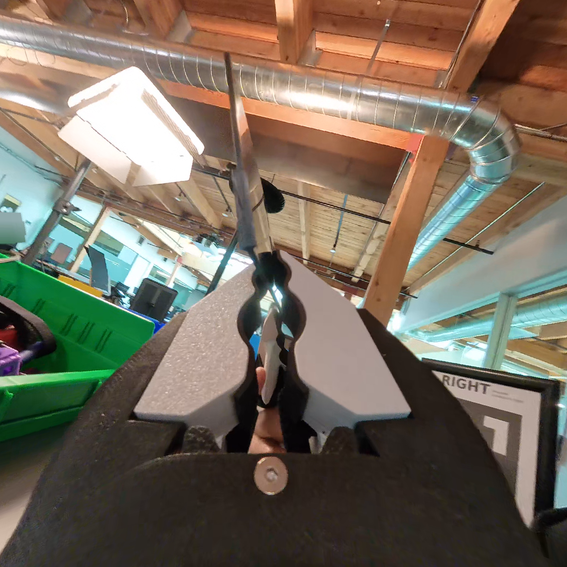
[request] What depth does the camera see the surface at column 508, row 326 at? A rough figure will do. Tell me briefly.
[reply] It's 2.8 meters away.
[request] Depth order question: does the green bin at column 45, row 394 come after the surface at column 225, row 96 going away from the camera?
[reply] no
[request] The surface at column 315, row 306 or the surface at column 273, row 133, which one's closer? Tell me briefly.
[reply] The surface at column 315, row 306 is closer.
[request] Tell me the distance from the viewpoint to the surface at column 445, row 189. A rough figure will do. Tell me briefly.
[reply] The depth is 3.3 meters.
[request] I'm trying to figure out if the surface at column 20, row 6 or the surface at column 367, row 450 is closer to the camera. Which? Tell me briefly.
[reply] The surface at column 367, row 450 is in front.
